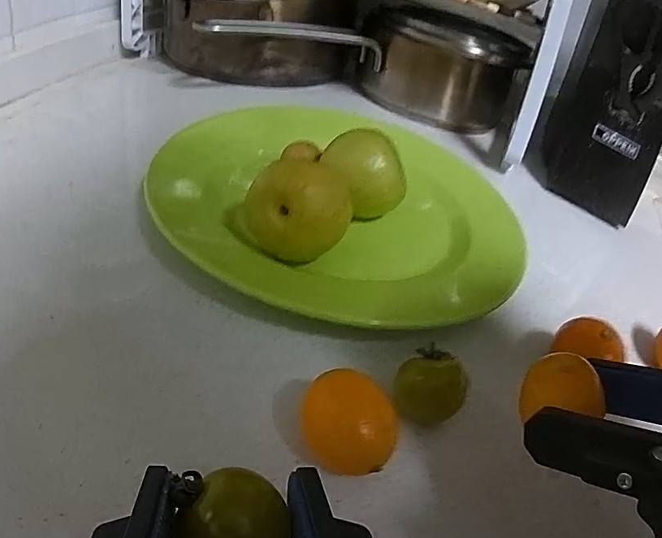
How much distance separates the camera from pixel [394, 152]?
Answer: 272 mm
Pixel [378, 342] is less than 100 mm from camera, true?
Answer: No
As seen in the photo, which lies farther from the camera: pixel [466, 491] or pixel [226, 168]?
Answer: Pixel [226, 168]
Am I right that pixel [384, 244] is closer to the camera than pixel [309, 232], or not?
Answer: No
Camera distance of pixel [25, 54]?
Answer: 358 mm
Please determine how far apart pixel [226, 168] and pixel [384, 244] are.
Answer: 105 mm
